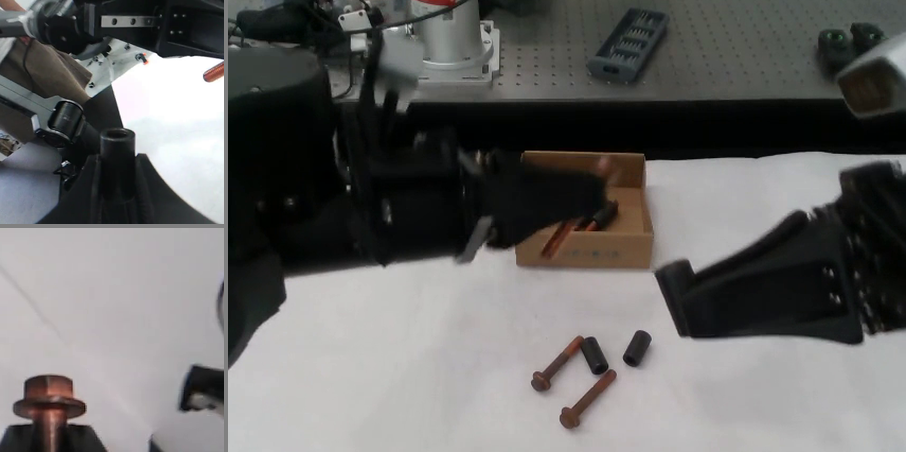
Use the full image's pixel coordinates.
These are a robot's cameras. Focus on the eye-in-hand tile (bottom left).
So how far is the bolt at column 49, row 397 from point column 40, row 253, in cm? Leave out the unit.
61.2
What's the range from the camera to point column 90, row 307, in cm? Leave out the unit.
70.1
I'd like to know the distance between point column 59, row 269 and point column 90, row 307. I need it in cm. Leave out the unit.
7.7
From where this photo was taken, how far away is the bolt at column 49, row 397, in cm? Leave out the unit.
11.0
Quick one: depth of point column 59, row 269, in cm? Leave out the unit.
69.6
